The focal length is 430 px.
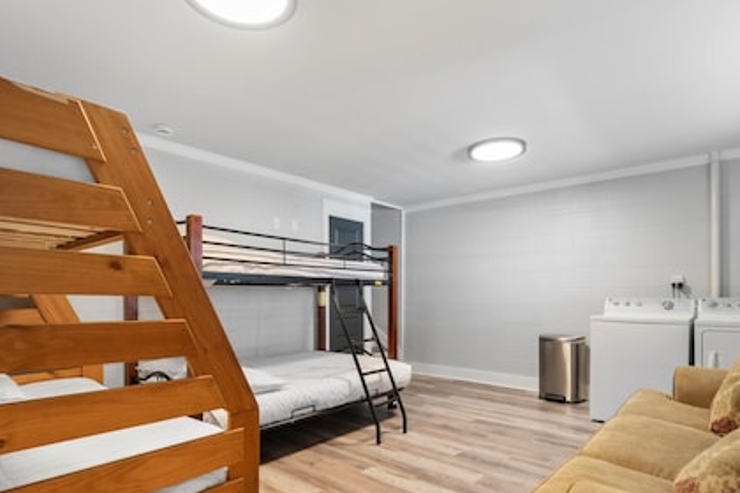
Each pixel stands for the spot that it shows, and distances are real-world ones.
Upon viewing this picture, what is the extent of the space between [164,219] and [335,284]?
104 inches

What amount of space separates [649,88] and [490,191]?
2401 millimetres

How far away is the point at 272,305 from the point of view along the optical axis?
14.3 ft

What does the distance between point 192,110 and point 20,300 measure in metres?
1.53

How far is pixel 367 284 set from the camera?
4.05 m

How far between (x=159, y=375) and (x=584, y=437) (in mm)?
3056

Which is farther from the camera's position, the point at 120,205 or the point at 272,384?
the point at 272,384

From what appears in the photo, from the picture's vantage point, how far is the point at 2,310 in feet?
7.26

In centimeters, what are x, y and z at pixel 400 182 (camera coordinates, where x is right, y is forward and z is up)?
(33, 465, 65)

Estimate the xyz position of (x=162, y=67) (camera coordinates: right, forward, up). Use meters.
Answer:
(-1.11, 2.43, 0.94)

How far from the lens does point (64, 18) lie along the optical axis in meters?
2.03

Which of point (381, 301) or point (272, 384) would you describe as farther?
point (381, 301)

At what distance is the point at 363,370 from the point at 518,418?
1390mm

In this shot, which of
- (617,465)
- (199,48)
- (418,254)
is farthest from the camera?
(418,254)

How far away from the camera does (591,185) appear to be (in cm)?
433

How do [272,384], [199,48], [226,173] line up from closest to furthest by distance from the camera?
[199,48]
[272,384]
[226,173]

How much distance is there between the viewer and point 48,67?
2459mm

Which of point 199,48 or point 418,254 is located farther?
point 418,254

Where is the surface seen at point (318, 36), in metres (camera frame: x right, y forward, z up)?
(-0.24, 2.11, 0.97)

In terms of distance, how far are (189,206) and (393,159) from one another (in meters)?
1.82

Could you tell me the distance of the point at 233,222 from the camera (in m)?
4.05

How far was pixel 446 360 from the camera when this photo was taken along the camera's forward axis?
5.18 m

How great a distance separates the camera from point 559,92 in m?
2.63
